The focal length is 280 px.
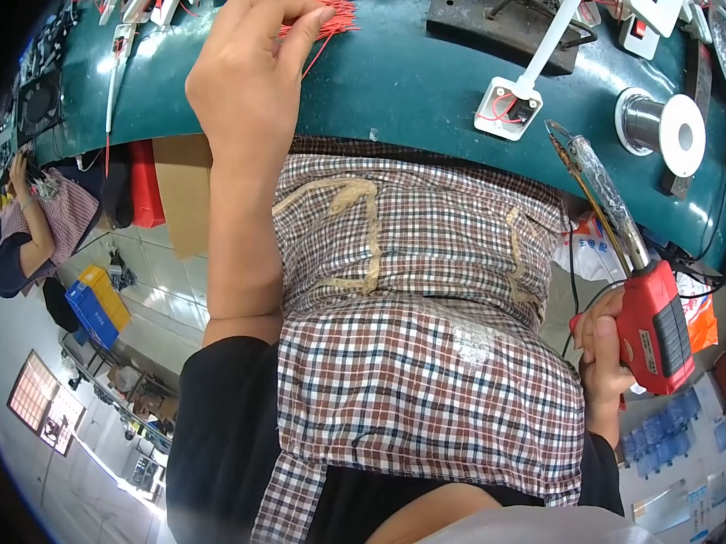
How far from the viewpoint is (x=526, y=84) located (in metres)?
0.12

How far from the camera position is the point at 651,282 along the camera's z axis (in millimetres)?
85

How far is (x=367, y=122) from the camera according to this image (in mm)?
196

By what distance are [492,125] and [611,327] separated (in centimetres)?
16.8

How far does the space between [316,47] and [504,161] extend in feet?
0.58

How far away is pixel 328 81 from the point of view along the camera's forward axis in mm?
179

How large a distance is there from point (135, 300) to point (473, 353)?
9.392 feet

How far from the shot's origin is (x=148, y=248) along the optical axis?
4.844 ft

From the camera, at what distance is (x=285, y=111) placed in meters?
0.14

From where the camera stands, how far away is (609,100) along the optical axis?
12.8 cm

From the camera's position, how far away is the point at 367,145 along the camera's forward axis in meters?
0.28

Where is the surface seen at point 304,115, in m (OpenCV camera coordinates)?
(-0.051, -0.126, 0.199)

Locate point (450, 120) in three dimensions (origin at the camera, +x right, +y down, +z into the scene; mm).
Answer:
(64, -116, 182)

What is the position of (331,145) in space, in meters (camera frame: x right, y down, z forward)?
(-0.039, -0.144, 0.295)

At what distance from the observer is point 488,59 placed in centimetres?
14.7
